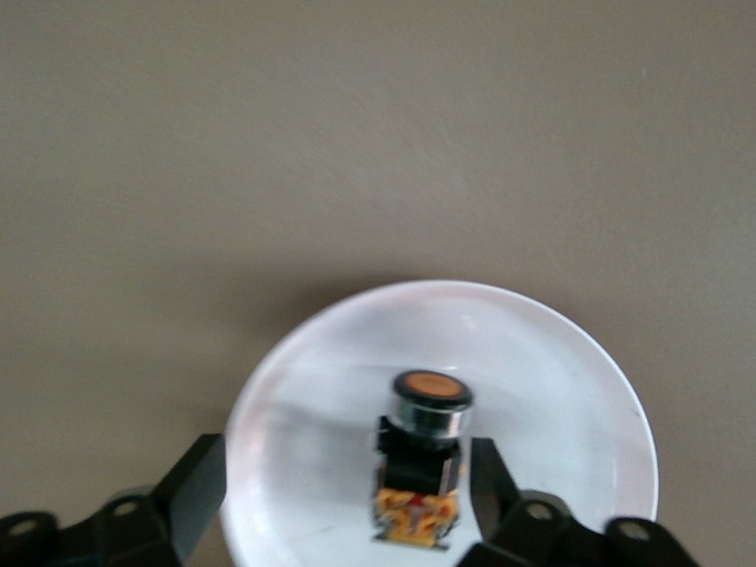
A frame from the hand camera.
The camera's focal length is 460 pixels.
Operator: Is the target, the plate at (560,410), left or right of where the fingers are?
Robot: Right
